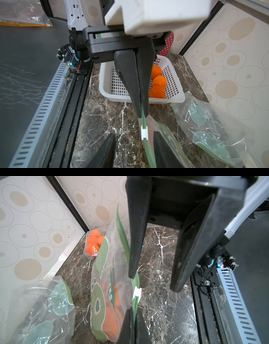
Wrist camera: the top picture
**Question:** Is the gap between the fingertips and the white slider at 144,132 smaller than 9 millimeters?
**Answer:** no

